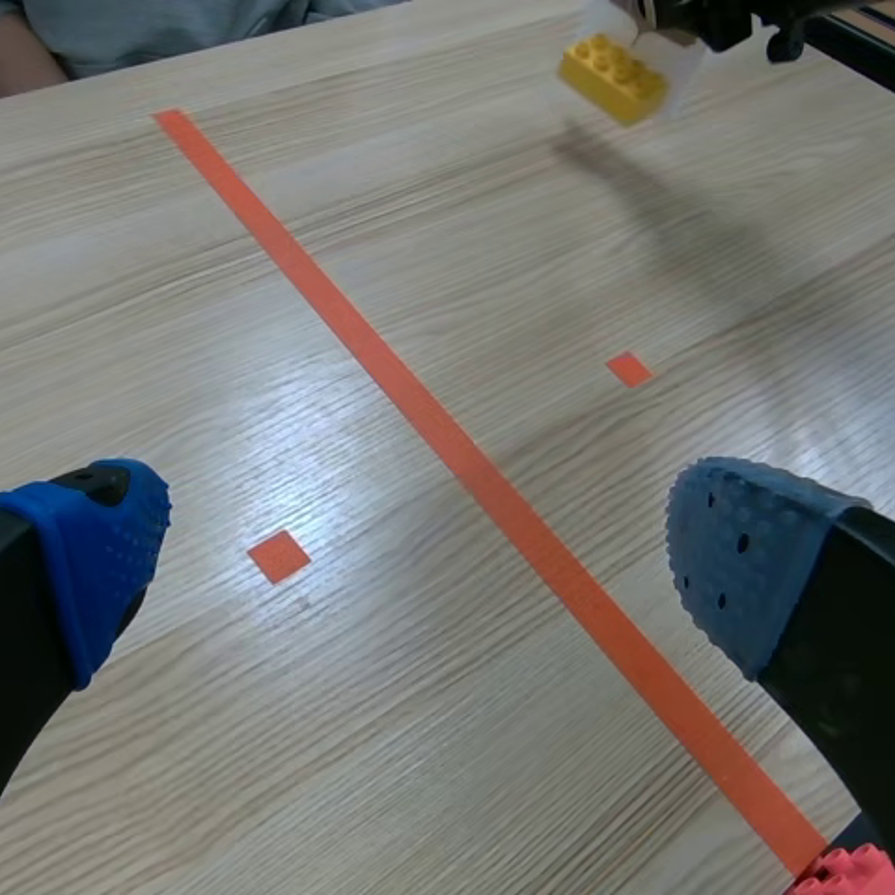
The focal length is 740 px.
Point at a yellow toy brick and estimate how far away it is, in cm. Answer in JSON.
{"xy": [601, 69], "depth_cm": 45.7}
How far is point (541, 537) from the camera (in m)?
0.333
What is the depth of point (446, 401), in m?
0.374
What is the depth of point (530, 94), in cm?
54.6
